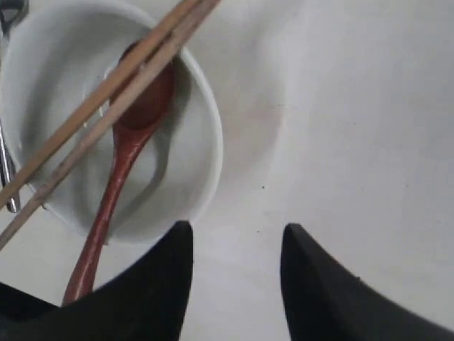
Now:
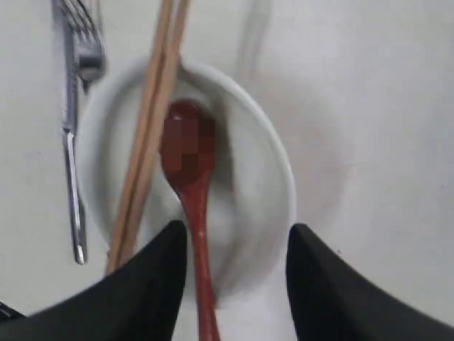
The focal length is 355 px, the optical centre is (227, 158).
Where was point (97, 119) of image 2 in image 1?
[8, 60]
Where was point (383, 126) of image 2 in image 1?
[304, 69]
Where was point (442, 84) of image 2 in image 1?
[358, 25]
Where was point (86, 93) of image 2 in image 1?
[5, 35]
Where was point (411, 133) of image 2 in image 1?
[329, 76]
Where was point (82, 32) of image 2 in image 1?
out of view
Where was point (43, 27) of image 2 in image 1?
out of view
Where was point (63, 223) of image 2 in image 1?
out of view
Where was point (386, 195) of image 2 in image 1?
[306, 136]
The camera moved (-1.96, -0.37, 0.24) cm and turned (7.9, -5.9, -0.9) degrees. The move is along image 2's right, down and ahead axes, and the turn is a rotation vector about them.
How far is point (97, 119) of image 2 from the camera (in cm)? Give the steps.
Same point in image 1: (8, 60)
Lens distortion: small
With the camera's turn undone = (8, 60) rotated by (-7.9, 5.9, 0.9) degrees = (62, 112)
Disparity in x = 62 - 97 = -35 px
Pixels from centre = 62 - 227 = -165 px
Depth = (focal length * move right - pixels from centre * move ahead) / disparity = (355 * (-1.96) - (-165) * 0.24) / (-35) = (-695.8 - (-39.6)) / (-35) = -656.2 / (-35) = 18.7 cm
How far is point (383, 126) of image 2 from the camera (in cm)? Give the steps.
Same point in image 1: (304, 69)
Lens distortion: small
With the camera's turn undone = (304, 69) rotated by (-7.9, 5.9, 0.9) degrees = (342, 119)
Disparity in x = 342 - 383 = -41 px
Pixels from centre = 342 - 227 = 115 px
Depth = (focal length * move right - pixels from centre * move ahead) / disparity = (355 * (-1.96) - 115 * 0.24) / (-41) = (-695.8 - 27.6) / (-41) = -723.4 / (-41) = 17.6 cm
